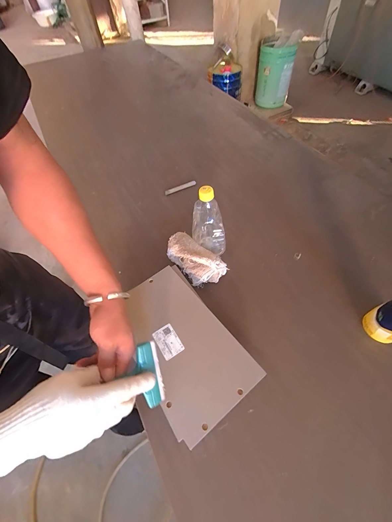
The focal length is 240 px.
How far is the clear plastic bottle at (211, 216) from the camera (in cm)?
57.0
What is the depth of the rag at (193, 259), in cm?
58.0
